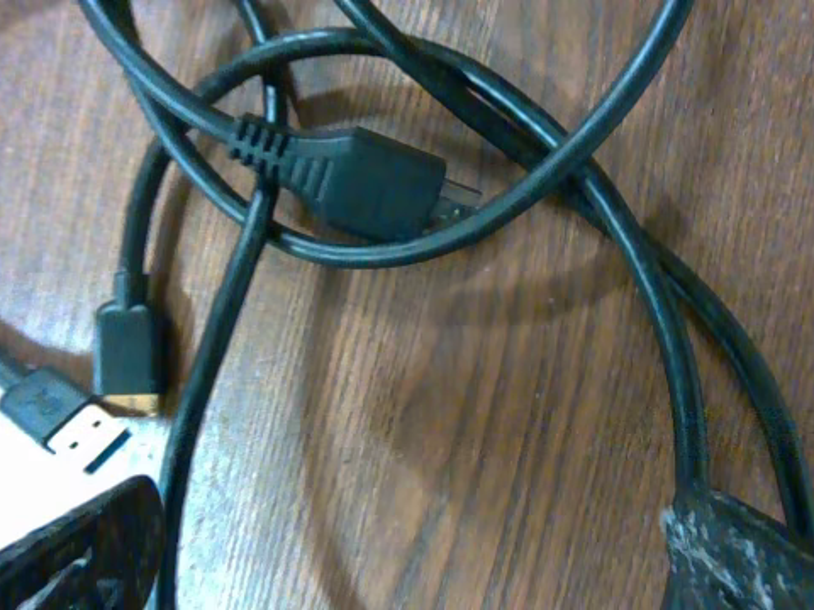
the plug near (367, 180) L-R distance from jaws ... Left 1 centimeter.
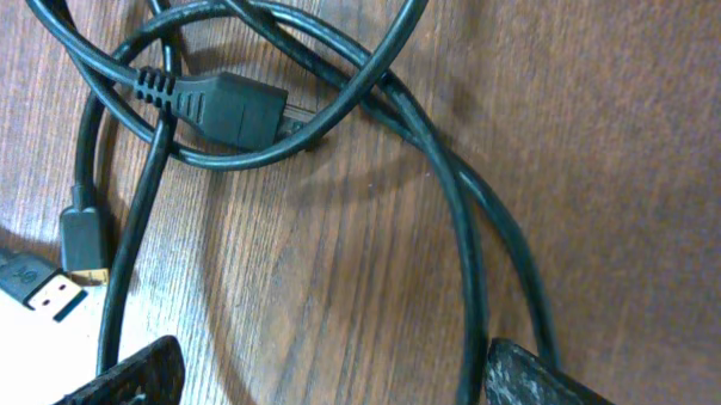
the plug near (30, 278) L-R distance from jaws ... Left 10 centimeters.
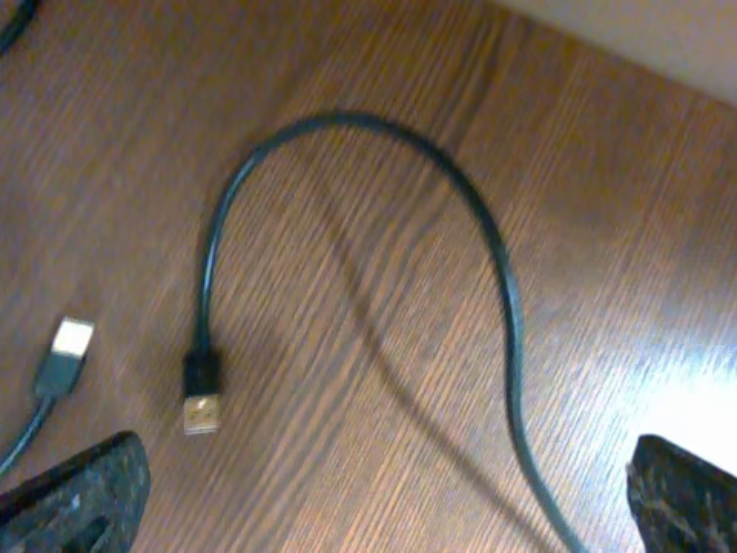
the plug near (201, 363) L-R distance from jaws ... Left 8 centimeters.
